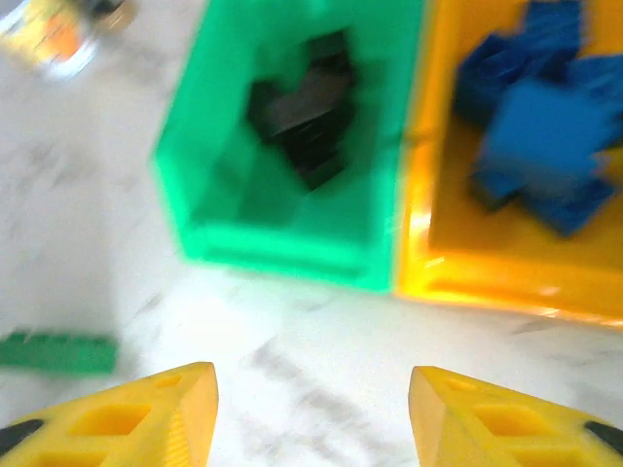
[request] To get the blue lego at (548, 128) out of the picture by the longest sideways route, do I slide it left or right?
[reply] left
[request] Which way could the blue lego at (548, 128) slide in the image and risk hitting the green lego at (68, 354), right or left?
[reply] left
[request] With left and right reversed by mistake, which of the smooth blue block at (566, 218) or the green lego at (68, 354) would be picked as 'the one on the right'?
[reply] the green lego
